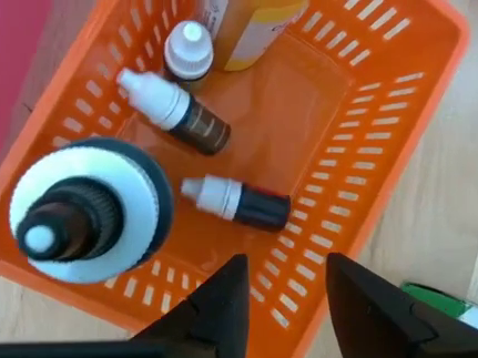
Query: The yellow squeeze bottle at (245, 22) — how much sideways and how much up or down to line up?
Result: left 1.2 centimeters, up 7.0 centimeters
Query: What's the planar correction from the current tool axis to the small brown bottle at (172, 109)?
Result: left 4.1 centimeters, up 4.2 centimeters
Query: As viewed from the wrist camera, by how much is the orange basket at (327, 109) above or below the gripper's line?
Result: up 3.8 centimeters
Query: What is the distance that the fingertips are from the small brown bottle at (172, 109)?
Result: 7.5 centimeters
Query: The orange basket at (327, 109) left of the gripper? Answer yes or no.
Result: no
